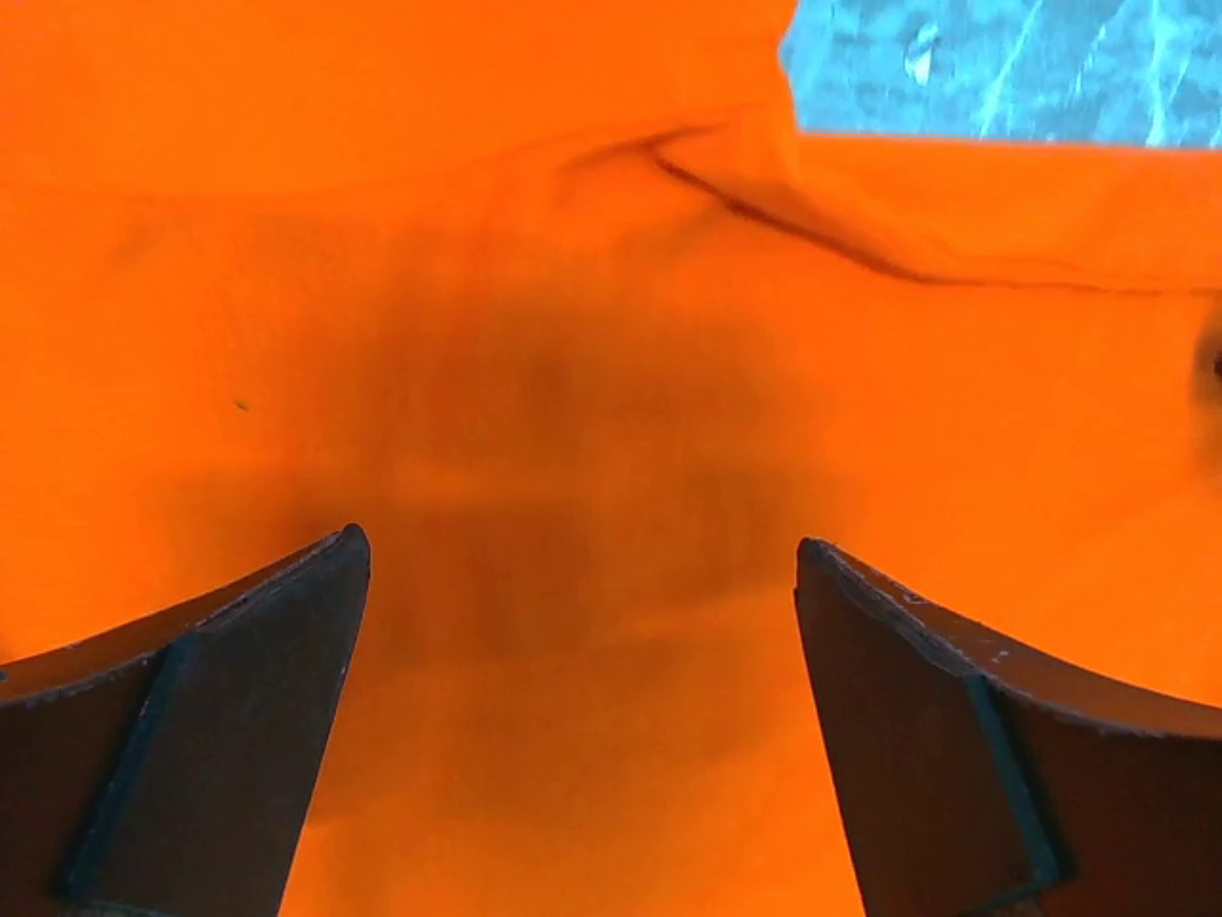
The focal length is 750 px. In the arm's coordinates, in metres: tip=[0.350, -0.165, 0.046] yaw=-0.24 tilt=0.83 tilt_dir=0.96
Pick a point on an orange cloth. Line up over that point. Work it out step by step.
Orange cloth: pixel (506, 285)
Going straight down, the gripper lands at: (535, 521)
Gap right in the picture: about -0.008 m
Gap up in the picture: about 0.055 m
Picture right, in the arm's axes = (cos(yaw), sin(yaw)) = (cos(-0.24), sin(-0.24)) = (0.971, -0.238)
Picture up, in the arm's axes = (-sin(yaw), cos(yaw)) = (0.238, 0.971)
Move = gap right * picture right + gap up * picture up = -0.008 * (0.971, -0.238) + 0.055 * (0.238, 0.971) = (0.005, 0.055) m
Target = tip + move = (0.350, -0.165) + (0.005, 0.055) = (0.355, -0.110) m
Length of the move = sqrt(0.005^2 + 0.055^2) = 0.055 m
Lined up before moving (within 0.02 m)? 0.055 >= 0.02, so no
